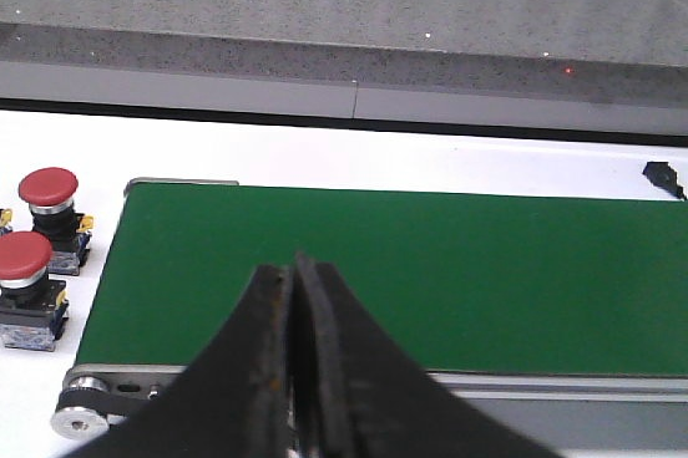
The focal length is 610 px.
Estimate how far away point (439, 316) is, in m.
0.353
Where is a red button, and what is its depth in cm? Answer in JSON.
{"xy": [49, 186], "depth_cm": 41.6}
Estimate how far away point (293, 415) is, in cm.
11.2
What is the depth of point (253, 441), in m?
0.061
